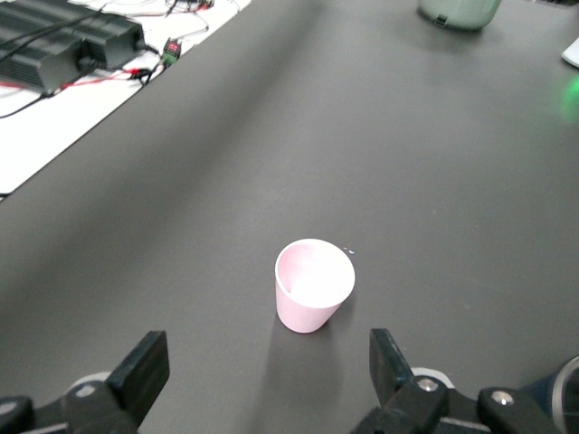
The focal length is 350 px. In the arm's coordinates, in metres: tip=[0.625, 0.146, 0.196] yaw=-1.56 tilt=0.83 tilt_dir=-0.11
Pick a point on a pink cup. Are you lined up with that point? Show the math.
Pink cup: pixel (314, 271)
Spot straight below the gripper: below the image
Error right in the image ≈ 0.054 m
Error up in the image ≈ 0.149 m
Image right, in the arm's axes = (cos(yaw), sin(yaw)) = (cos(-1.56), sin(-1.56)) = (0.011, -1.000)
Image up, in the arm's axes = (-sin(yaw), cos(yaw)) = (1.000, 0.011)
Move = error right × image right + error up × image up = 0.054 × (0.011, -1.000) + 0.149 × (1.000, 0.011) = (0.150, -0.052) m
New position = tip + move = (0.625, 0.146) + (0.150, -0.052) = (0.775, 0.094) m
Distance to move = √(0.150² + (-0.052)²) = 0.159 m
Lined up (within 0.02 m)? 0.159 ≥ 0.02, so no
